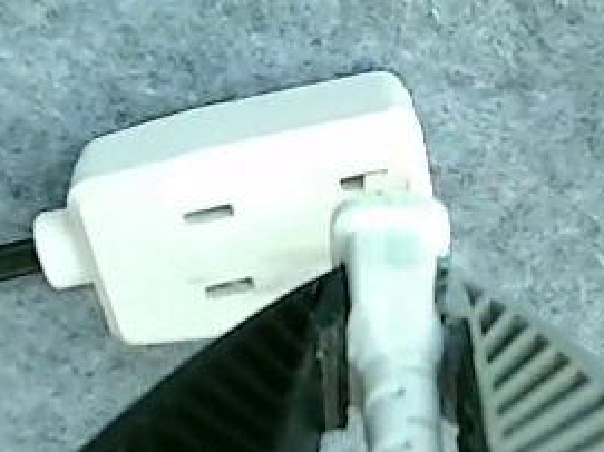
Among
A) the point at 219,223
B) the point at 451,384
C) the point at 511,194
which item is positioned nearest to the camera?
the point at 451,384

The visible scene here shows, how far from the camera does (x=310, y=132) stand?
0.13 m

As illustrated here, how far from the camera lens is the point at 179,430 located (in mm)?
102

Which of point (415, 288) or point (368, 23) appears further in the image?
point (368, 23)

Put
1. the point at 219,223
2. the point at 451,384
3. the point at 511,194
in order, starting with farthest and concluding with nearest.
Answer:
1. the point at 511,194
2. the point at 219,223
3. the point at 451,384

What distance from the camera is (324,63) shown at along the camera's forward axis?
150mm

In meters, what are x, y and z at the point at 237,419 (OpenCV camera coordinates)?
(-0.006, 0.019, 0.105)

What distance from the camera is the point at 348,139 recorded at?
5.29 inches

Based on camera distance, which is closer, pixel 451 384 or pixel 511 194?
pixel 451 384

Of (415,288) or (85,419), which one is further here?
(85,419)

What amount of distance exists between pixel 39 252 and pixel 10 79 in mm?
26

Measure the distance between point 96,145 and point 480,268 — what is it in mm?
64

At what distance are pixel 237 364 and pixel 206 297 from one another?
0.03 meters

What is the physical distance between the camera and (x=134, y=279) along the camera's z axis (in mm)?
143

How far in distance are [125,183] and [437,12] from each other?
5.1 centimetres

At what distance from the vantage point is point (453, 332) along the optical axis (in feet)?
0.39

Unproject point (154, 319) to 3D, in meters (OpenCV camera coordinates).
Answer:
(-0.020, 0.013, 0.145)

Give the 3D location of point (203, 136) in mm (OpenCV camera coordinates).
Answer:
(-13, -12, 137)

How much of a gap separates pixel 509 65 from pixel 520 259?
3.4 cm

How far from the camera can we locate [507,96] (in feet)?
0.50

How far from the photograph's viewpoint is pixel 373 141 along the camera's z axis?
0.14 m

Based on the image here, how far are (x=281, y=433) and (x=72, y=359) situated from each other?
0.08 metres

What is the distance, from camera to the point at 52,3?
5.77 inches
